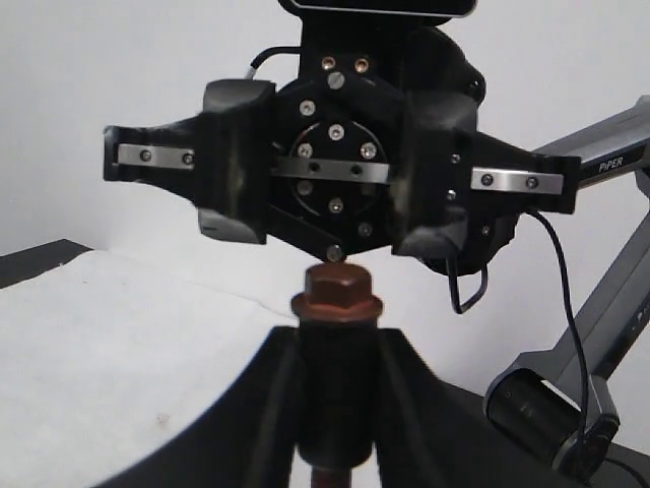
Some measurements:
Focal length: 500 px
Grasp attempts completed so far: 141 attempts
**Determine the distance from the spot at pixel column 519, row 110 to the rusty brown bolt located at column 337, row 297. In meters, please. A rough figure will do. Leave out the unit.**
0.60

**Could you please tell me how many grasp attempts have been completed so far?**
141 attempts

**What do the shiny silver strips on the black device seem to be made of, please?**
Metal

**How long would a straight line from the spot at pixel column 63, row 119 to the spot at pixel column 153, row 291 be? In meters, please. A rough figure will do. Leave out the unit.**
0.31

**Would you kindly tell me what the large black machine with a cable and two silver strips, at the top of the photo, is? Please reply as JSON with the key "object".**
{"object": "robot gripper"}

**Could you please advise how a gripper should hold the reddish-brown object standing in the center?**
Grip its sides firmly, keeping it upright.

